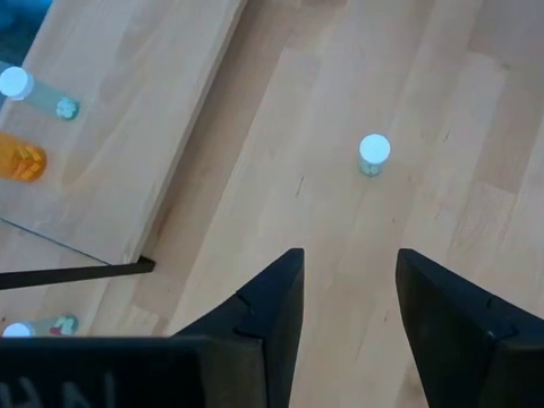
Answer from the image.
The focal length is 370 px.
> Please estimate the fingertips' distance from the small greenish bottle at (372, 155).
22.5 centimeters
